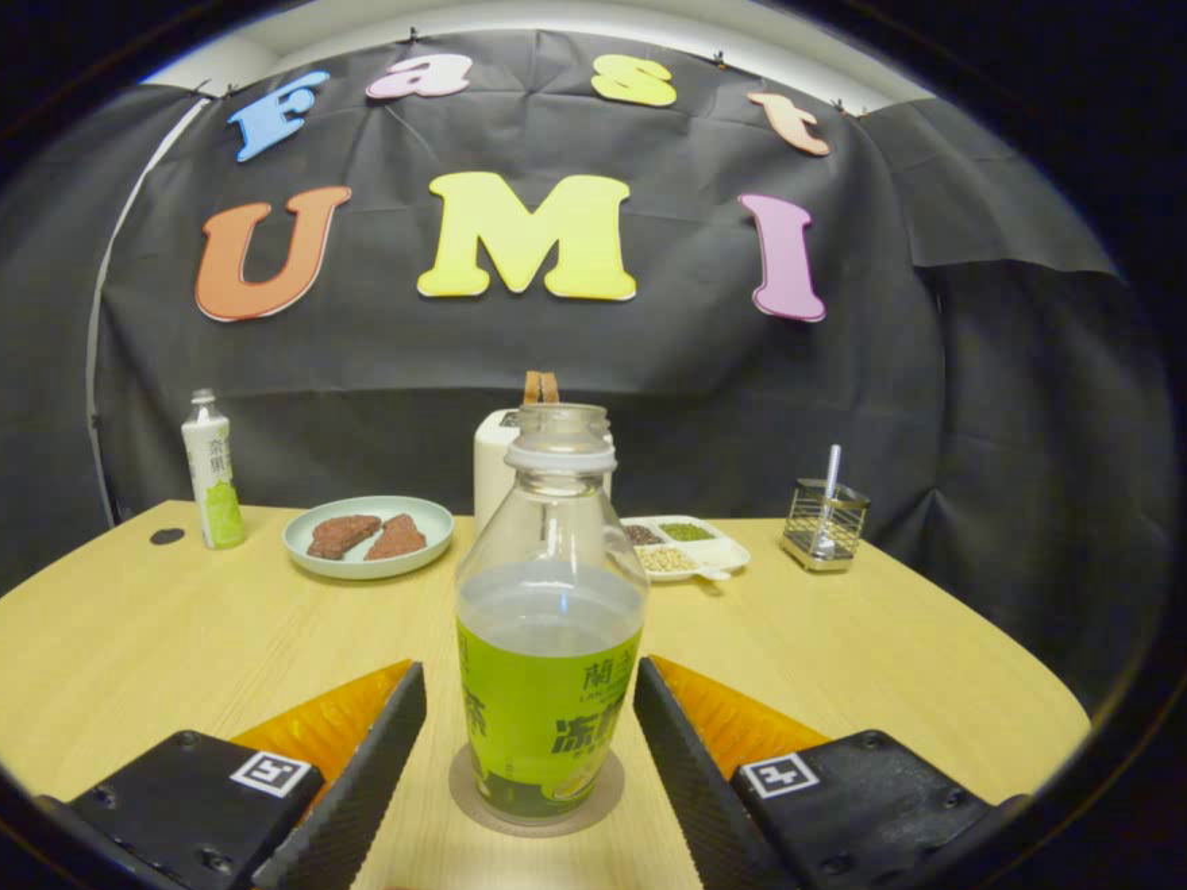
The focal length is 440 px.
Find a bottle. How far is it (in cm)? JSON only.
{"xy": [552, 582], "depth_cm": 11.5}
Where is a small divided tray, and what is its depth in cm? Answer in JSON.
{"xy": [720, 555], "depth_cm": 45.2}
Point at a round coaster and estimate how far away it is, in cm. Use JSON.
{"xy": [462, 778], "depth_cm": 17.6}
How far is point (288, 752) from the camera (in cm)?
7.6
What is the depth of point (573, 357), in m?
0.606
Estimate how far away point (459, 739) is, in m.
0.208
